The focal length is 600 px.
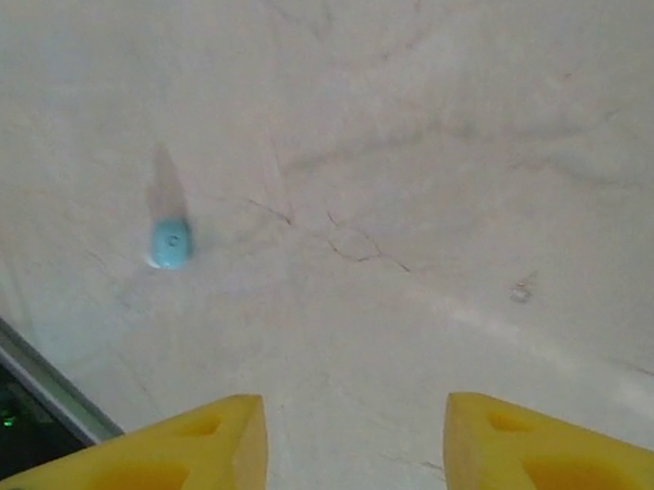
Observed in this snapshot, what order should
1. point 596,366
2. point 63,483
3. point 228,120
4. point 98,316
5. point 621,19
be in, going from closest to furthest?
1. point 63,483
2. point 621,19
3. point 596,366
4. point 228,120
5. point 98,316

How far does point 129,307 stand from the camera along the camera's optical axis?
297 millimetres

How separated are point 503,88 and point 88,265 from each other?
0.772ft

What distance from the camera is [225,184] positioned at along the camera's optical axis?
0.786 ft

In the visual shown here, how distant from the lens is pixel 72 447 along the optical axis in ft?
1.141

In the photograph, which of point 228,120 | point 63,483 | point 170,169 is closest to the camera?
point 63,483

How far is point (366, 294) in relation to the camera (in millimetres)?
207

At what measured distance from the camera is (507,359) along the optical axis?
0.588 ft

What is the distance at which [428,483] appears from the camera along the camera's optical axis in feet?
0.675

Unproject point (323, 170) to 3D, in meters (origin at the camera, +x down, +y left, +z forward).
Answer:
(-0.026, 0.001, 0.208)

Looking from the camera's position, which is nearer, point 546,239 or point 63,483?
point 63,483

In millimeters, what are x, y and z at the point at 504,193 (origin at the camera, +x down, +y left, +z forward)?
(-15, -51, 170)

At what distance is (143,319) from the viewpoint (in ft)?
0.958

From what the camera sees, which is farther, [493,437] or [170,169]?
[170,169]

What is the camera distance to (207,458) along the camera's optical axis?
0.237 feet

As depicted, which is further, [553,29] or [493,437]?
[553,29]

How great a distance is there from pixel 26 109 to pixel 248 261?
0.177 metres

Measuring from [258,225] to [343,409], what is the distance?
0.075 meters

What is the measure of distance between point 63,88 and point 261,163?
0.460ft

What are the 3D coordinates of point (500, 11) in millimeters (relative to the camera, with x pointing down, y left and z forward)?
(-64, -48, 160)

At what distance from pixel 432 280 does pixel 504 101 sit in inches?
2.34

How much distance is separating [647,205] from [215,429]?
120 millimetres

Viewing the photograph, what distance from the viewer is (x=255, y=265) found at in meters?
0.238
